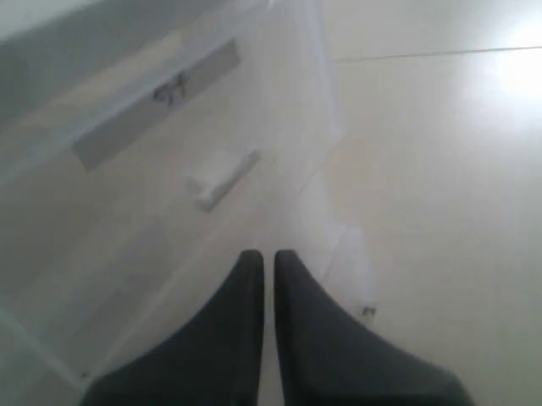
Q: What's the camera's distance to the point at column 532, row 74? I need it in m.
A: It's about 0.455 meters away.
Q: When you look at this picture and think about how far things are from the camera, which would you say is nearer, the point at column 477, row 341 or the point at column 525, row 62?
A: The point at column 477, row 341 is the nearer one.
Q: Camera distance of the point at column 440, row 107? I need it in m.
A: 0.445 meters from the camera.
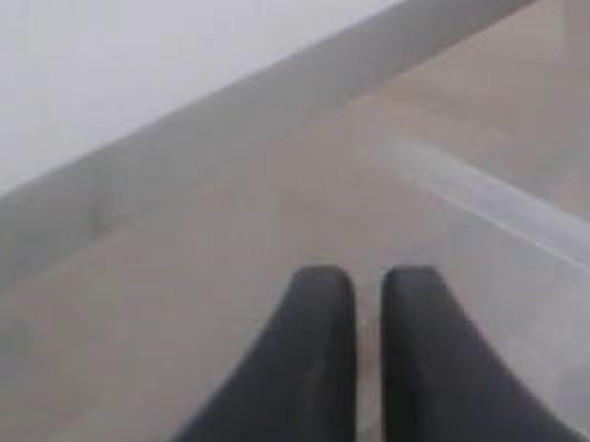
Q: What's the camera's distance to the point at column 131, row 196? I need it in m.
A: It's about 0.193 meters away.
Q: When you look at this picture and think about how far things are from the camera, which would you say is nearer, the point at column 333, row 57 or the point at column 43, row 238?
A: The point at column 43, row 238 is the nearer one.
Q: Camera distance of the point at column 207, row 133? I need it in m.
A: 0.200 meters from the camera.
